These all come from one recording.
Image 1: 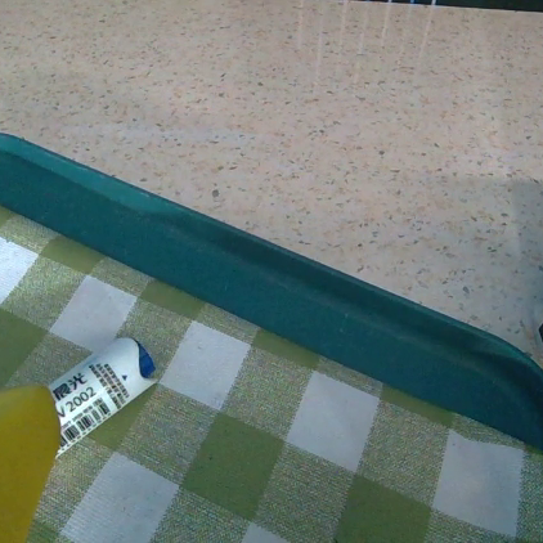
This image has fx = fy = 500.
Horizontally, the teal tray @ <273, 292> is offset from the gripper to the left.
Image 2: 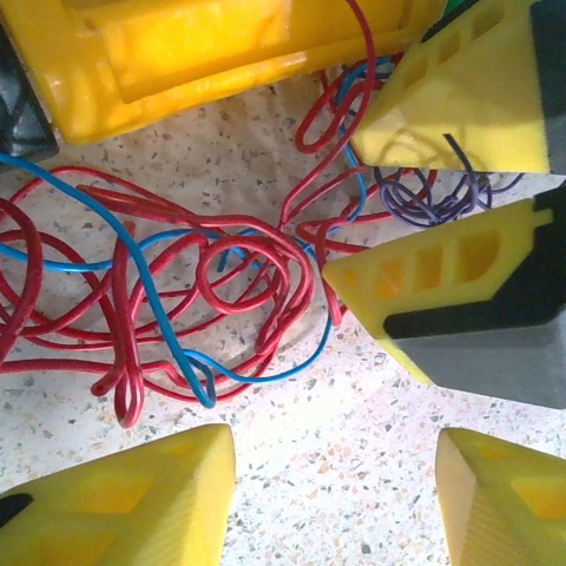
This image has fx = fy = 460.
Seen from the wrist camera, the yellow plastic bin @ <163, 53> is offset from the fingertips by 4.1 cm to the left.
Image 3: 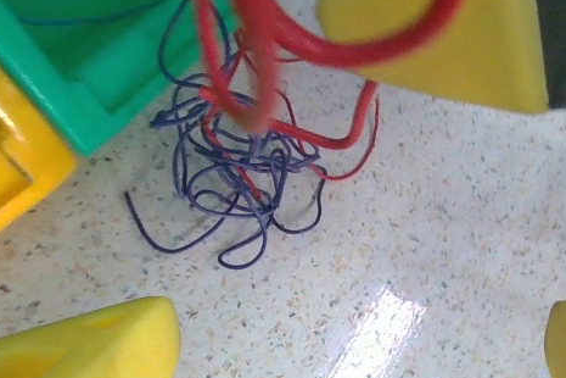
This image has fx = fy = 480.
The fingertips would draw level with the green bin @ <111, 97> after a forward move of 9.2 cm.
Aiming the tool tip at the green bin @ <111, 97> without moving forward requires 9.1 cm to the left and 1.2 cm up.
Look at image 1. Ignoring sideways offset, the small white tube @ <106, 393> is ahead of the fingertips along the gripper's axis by 4.5 cm.
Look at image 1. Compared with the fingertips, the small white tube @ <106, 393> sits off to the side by 6.1 cm to the left.
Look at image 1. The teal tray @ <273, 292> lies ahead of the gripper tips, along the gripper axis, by 10.3 cm.
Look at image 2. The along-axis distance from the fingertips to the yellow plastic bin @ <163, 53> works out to 5.1 cm.
